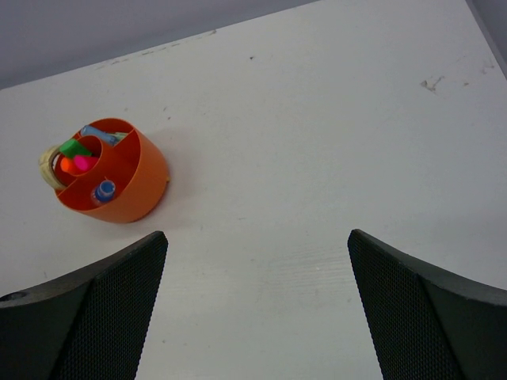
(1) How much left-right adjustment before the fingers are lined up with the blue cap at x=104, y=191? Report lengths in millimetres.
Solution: Around 195 millimetres left.
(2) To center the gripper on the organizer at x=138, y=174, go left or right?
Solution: Left!
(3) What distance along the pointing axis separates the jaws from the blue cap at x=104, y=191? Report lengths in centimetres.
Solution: 17.1 centimetres more.
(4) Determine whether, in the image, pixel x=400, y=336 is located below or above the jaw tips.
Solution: In the image, pixel x=400, y=336 is below the jaw tips.
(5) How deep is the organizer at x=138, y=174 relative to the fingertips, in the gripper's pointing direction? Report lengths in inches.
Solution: Close to 8.3 inches.
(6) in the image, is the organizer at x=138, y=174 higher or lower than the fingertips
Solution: In the image, the organizer at x=138, y=174 appears higher than the fingertips.
